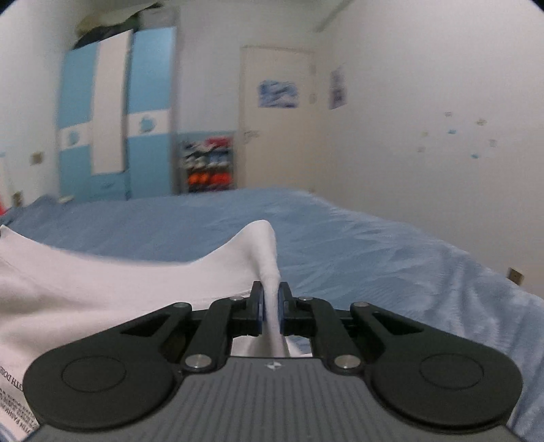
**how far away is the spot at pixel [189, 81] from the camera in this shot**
Roughly 224.6 cm.

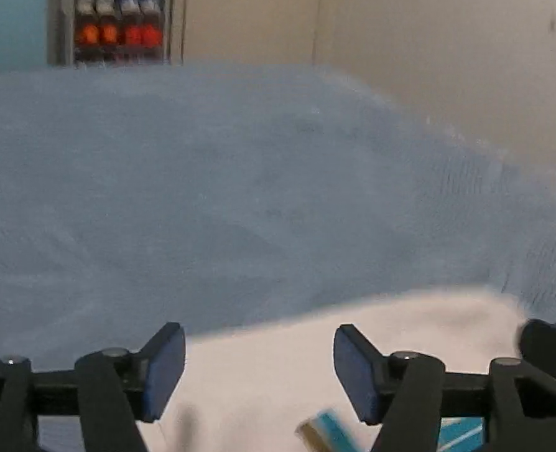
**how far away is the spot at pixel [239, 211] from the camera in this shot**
Roughly 37.0 cm.

